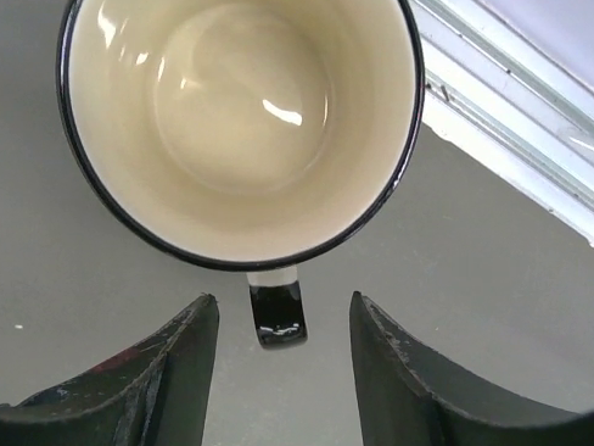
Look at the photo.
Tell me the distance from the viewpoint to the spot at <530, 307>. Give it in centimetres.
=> about 23.5 centimetres
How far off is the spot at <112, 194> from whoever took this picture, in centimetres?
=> about 11.8 centimetres
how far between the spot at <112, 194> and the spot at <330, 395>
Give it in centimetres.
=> about 15.9 centimetres
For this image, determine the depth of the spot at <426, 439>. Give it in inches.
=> about 2.7 inches
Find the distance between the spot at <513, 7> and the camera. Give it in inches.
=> about 8.8 inches
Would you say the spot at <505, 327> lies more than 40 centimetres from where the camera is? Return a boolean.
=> false
